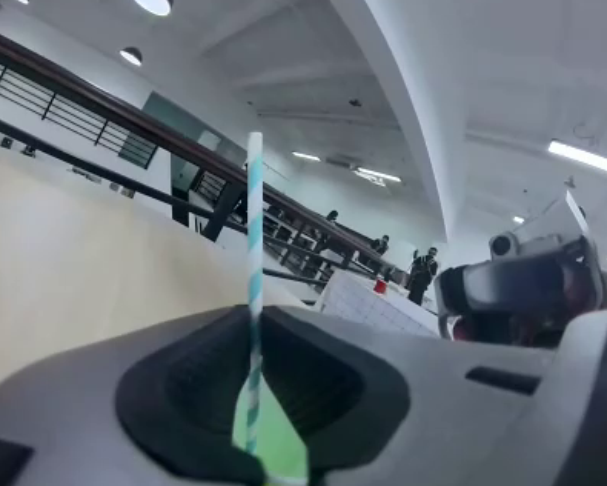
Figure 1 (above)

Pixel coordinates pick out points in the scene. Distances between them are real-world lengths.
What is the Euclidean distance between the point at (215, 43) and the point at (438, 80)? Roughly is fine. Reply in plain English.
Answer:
From the point at (215, 43) to the point at (438, 80) it is 4.8 m.
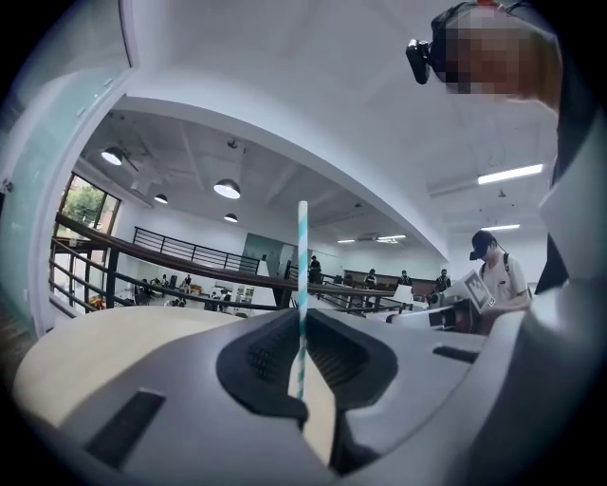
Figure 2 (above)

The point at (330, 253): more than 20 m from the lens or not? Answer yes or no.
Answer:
No.
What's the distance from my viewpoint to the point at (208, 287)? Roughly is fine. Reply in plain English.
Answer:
From the viewpoint of this photo, the point at (208, 287) is 6.4 m away.
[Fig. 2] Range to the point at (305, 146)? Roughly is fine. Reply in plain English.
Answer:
The point at (305, 146) appears at a camera distance of 1.2 m.
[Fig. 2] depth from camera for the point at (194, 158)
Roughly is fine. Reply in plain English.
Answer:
The point at (194, 158) is at a depth of 3.4 m.
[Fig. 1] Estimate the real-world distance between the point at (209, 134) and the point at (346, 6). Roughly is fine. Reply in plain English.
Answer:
Straight-line distance, the point at (209, 134) to the point at (346, 6): 6.1 m.
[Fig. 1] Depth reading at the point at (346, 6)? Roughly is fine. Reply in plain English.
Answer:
The point at (346, 6) appears at a camera distance of 1.0 m.
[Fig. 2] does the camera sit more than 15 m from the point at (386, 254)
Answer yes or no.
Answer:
No.
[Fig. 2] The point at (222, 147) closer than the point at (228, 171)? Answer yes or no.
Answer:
Yes.
